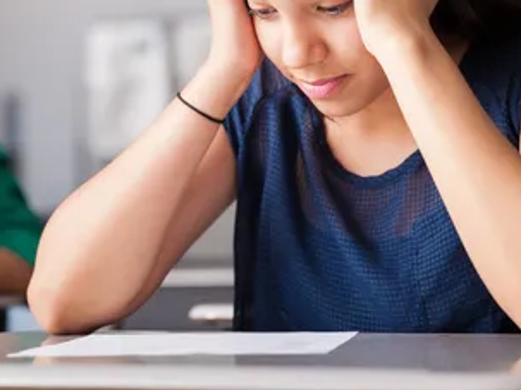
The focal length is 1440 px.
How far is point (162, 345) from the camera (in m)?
1.050
